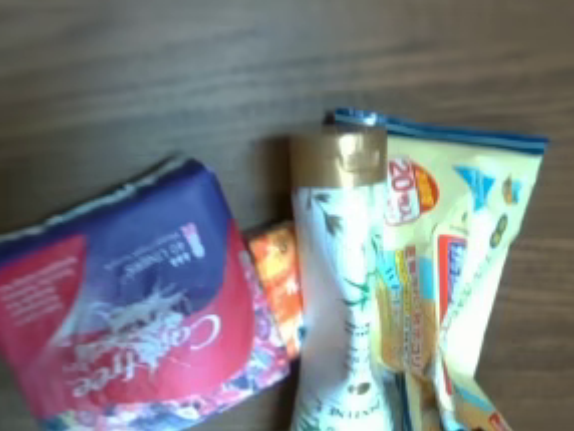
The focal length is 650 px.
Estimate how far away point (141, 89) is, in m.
0.351
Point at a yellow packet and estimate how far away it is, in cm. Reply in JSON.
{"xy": [462, 171], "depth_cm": 36.4}
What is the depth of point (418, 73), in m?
0.385
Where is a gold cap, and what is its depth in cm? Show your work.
Location: (338, 157)
Opposite edges: (292, 156), (386, 156)
Size in the image = 386 - 292 = 94 px
True size ≈ 4.5 cm
Depth = focal length · true size / size in the image = 650 · 4.5 / 94 = 31.1 cm
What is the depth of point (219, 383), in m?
0.330
